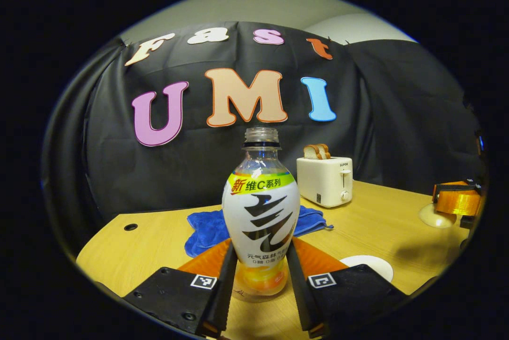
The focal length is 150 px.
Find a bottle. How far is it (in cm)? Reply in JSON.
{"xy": [261, 195], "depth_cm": 8.2}
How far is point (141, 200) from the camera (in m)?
0.445
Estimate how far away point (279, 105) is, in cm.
61.5
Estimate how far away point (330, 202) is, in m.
0.389
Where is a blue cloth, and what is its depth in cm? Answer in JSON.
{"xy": [211, 233], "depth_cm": 27.4}
